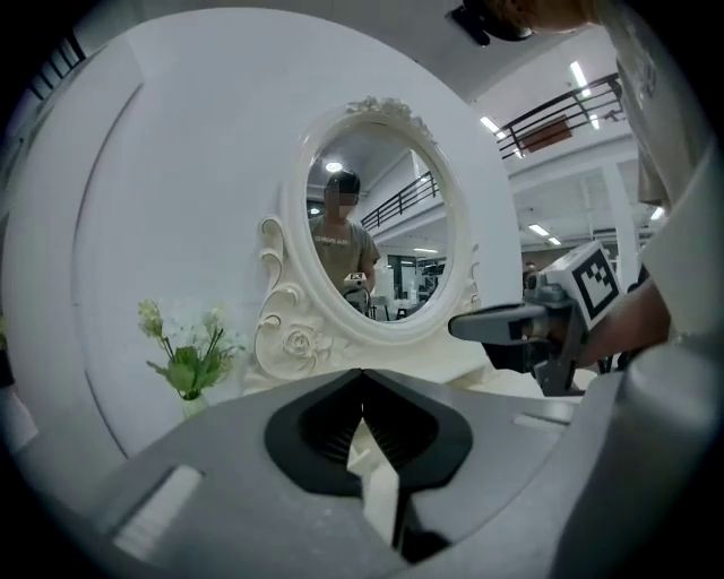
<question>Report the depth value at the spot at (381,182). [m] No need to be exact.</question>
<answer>0.45 meters</answer>
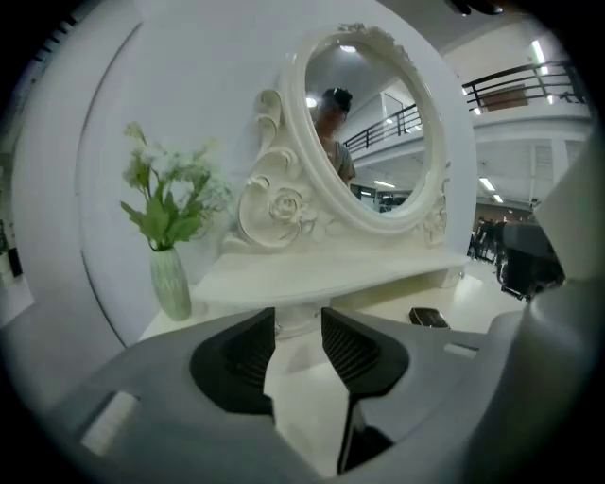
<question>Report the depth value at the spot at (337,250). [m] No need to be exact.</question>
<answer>0.32 meters</answer>
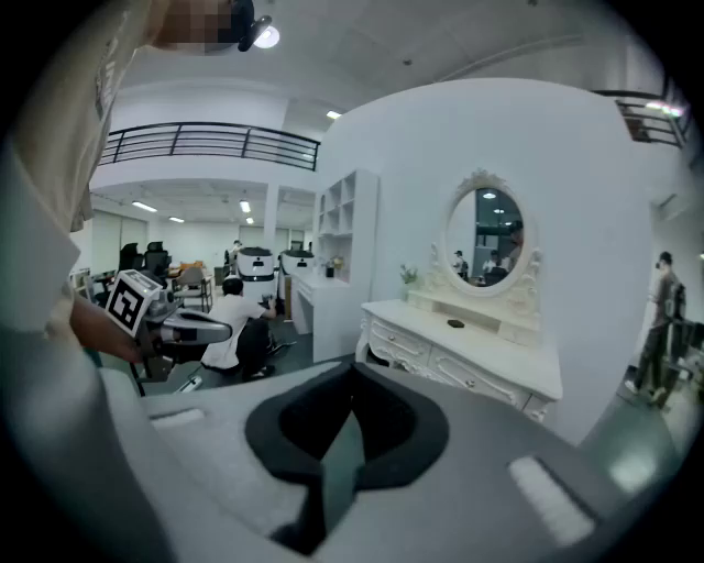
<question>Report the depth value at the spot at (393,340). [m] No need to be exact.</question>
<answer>0.86 meters</answer>
